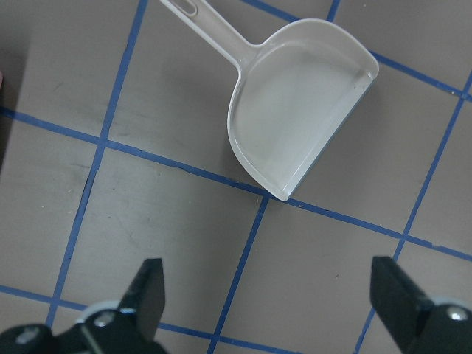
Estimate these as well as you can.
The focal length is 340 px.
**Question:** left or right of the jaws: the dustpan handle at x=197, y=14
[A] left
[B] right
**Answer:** [A]

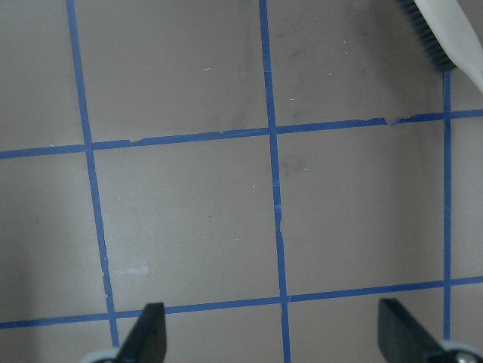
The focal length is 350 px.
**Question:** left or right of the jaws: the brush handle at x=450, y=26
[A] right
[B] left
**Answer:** [A]

